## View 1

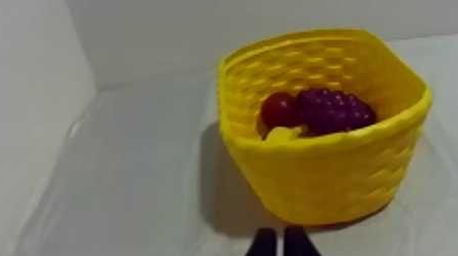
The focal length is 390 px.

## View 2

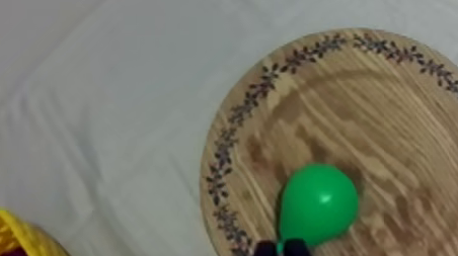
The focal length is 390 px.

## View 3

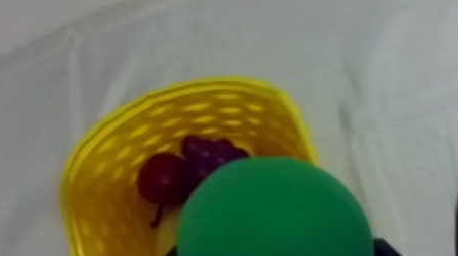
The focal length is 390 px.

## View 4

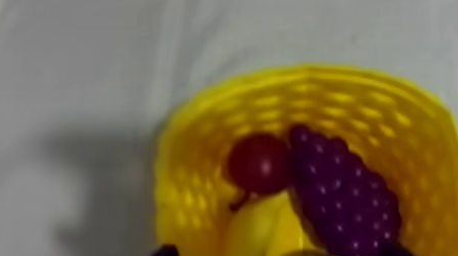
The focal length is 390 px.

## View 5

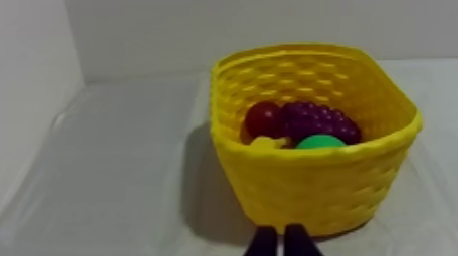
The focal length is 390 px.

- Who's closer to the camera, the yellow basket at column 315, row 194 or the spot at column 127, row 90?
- the yellow basket at column 315, row 194
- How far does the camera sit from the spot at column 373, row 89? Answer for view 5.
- roughly 0.414m
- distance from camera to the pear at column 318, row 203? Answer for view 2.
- roughly 0.342m
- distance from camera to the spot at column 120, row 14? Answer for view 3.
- roughly 0.454m
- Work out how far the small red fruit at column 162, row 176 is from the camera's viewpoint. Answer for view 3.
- roughly 0.340m
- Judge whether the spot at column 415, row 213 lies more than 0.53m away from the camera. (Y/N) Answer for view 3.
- N
